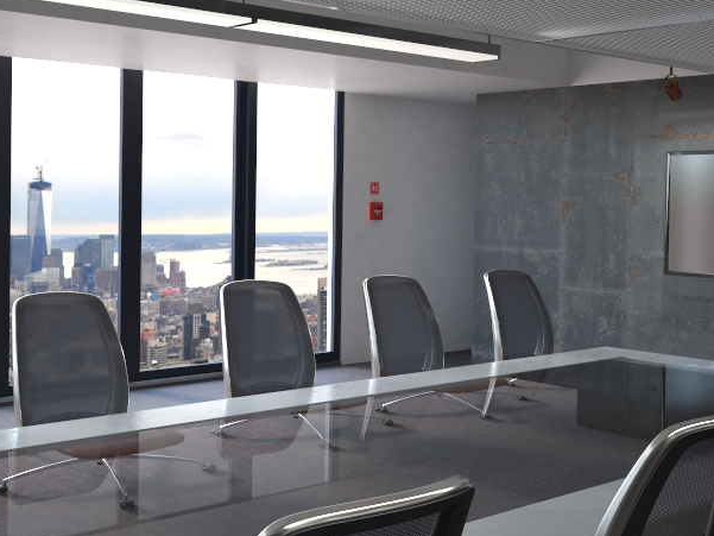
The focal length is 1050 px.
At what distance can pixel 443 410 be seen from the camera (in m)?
4.12

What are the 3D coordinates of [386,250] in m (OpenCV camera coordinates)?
(0.28, -0.18, 10.31)

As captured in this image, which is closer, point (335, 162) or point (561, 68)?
point (561, 68)

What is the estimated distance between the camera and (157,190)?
8.52 m

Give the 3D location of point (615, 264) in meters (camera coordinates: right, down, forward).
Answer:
(2.10, -0.04, 8.84)

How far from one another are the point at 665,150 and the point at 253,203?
340 cm

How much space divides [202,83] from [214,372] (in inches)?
96.8

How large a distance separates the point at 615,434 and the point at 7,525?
7.09 ft

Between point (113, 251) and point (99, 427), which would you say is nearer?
point (99, 427)

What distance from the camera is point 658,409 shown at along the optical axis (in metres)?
4.28

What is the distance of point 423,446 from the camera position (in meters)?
3.52

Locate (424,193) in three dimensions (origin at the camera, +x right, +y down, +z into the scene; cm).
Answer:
(67, -75, 1066)

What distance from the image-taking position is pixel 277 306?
4921mm

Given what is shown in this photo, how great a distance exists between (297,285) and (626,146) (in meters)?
3.07

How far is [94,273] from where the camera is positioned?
815cm

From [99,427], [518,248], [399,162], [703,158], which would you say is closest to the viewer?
[99,427]

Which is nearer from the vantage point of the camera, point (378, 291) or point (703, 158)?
point (378, 291)

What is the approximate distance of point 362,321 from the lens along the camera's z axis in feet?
33.3

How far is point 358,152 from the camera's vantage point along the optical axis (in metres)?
9.97

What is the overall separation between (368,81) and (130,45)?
101 inches

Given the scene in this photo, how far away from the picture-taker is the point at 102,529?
2529 mm

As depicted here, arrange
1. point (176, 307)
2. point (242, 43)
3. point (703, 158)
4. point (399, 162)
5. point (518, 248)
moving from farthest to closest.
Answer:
point (399, 162) > point (518, 248) > point (176, 307) > point (703, 158) > point (242, 43)

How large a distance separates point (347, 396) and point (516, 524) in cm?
170
